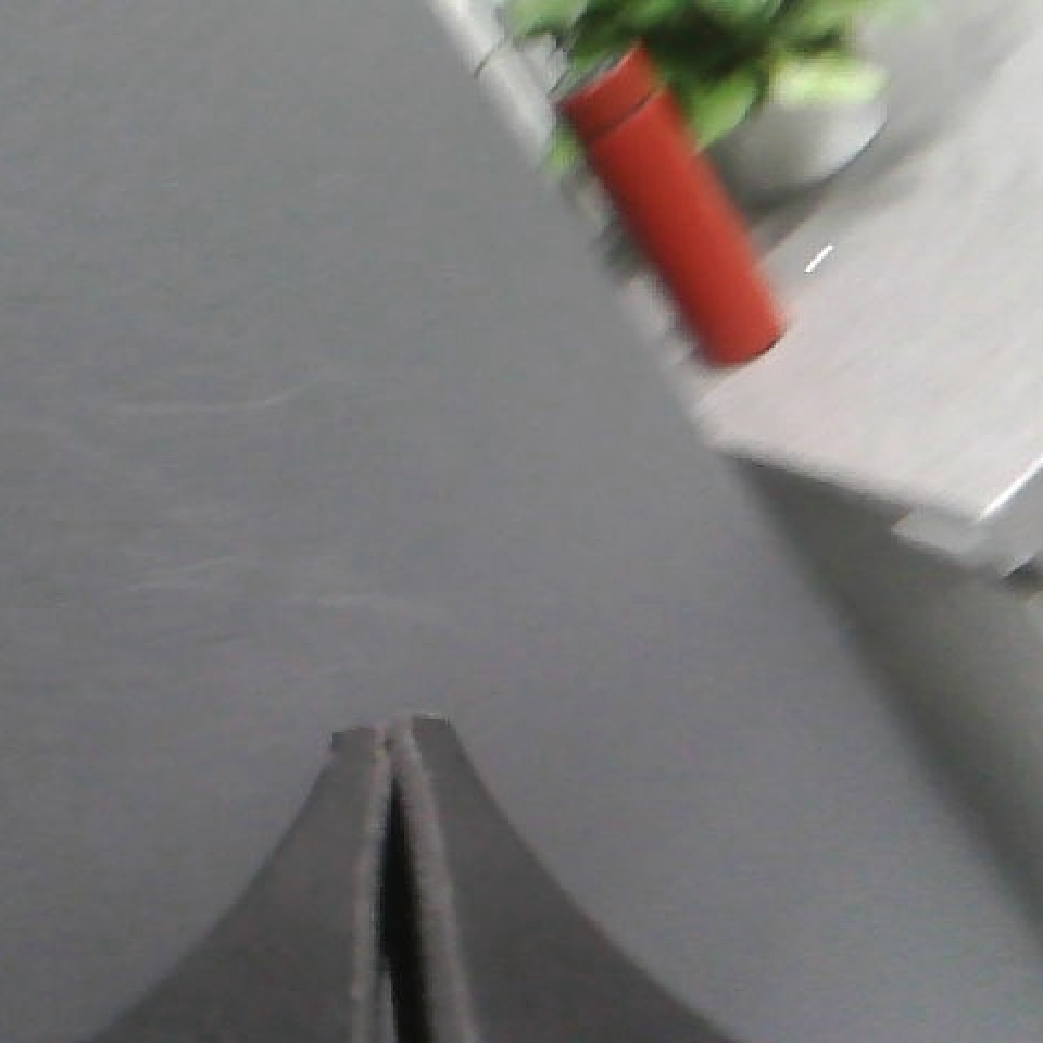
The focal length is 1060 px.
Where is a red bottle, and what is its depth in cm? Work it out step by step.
Location: (679, 209)
Endpoints: (598, 77), (758, 354)
Size in the image = sqrt((758 - 598)^2 + (354 - 77)^2) = 320 px
Actual size: about 21.4 cm
Depth = focal length * actual size / size in the image = 1060 * 21.4 / 320 = 70.9 cm
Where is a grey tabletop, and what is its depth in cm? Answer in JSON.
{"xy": [931, 370], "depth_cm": 60.4}
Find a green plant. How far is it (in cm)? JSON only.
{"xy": [715, 42], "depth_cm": 76.9}
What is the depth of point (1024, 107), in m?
0.759
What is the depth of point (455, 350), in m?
0.273
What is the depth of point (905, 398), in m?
0.599
